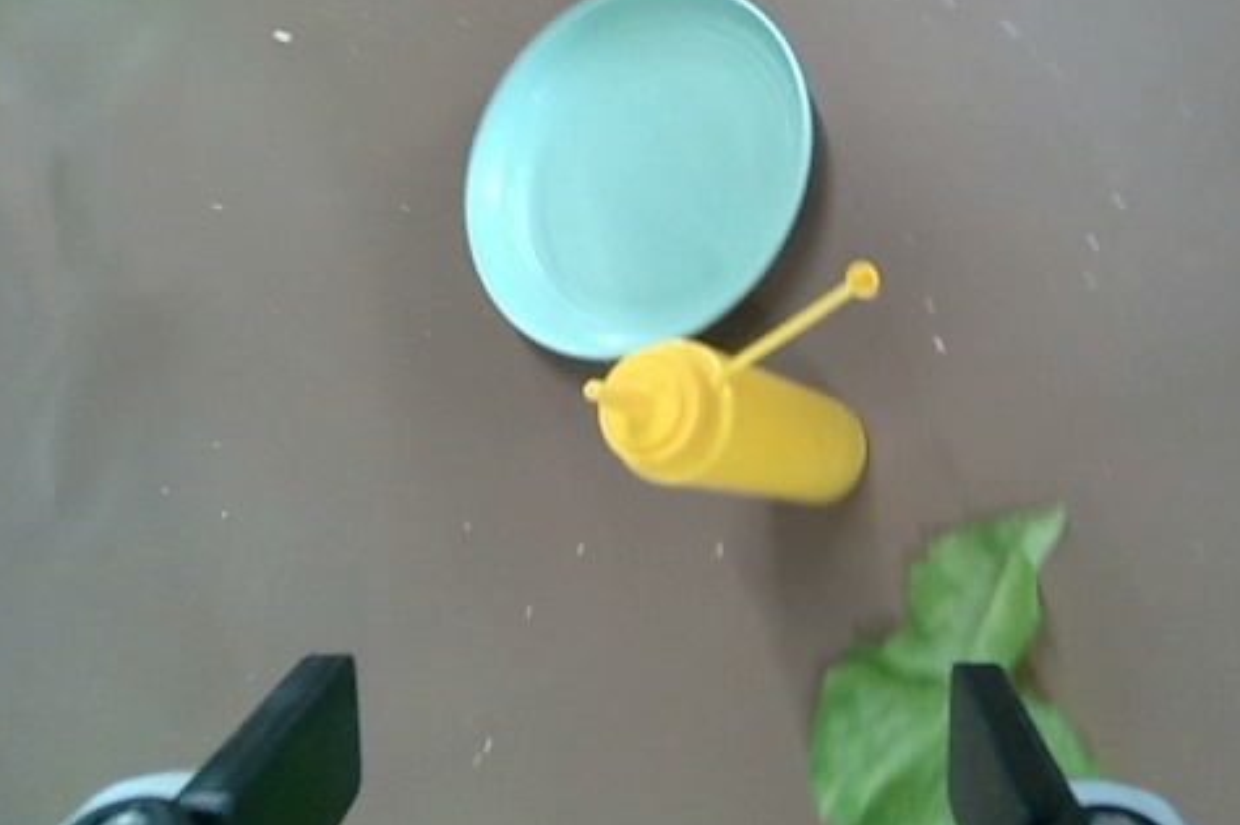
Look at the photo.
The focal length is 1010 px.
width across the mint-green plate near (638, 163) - 19.9 cm
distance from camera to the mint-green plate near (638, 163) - 52.5 cm
